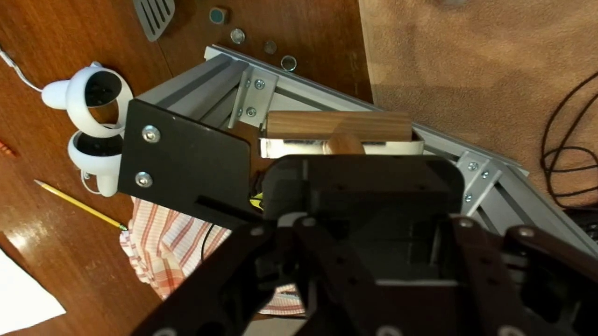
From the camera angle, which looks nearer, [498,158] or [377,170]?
[377,170]

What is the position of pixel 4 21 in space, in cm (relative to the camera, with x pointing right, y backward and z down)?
(-41.4, -47.9, -20.6)

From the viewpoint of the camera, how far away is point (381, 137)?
0.220m

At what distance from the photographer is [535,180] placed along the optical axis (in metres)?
0.521

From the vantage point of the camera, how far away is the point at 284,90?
455 millimetres

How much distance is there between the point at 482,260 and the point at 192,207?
0.222 metres

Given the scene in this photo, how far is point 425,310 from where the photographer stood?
8.6 centimetres

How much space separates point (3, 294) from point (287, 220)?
0.903m

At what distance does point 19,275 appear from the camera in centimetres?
70.5

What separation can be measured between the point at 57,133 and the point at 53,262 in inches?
11.57

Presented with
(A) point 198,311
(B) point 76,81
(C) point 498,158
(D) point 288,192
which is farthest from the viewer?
(C) point 498,158

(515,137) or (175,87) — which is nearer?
(175,87)

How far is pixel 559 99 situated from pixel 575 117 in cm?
3.8

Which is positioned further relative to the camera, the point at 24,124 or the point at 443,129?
the point at 24,124

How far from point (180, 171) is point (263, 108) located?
0.223 meters

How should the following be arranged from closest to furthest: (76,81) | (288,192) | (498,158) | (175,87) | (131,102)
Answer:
(288,192)
(131,102)
(175,87)
(76,81)
(498,158)

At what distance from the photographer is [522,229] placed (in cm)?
11.9

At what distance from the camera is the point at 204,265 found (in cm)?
10.0

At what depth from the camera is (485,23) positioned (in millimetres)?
433

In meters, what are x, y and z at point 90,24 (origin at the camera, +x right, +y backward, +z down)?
(-0.291, -0.473, -0.199)

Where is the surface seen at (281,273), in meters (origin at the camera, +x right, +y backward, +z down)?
(-0.007, -0.118, 0.036)

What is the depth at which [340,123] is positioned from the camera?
22.1 cm

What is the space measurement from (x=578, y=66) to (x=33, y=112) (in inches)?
30.92
